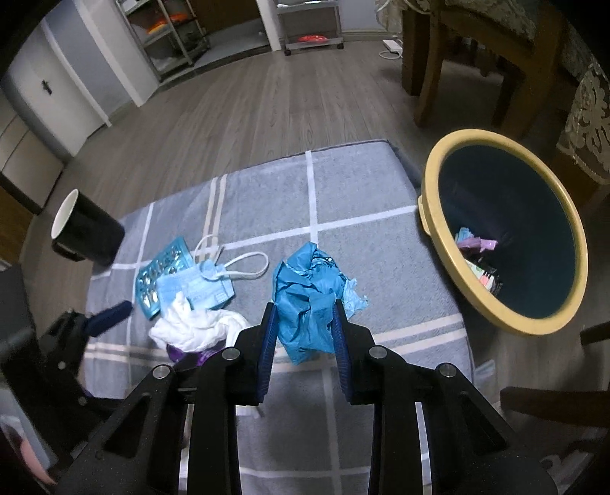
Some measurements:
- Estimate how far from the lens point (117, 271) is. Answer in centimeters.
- about 26.0 cm
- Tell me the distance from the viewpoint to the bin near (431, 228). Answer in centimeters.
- about 18.9 cm
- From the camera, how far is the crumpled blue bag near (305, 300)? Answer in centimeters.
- about 13.1 cm
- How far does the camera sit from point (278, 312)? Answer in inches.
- about 5.0 in
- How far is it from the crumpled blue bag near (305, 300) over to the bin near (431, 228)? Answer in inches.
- about 5.3 in
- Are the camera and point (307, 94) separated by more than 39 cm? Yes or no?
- yes
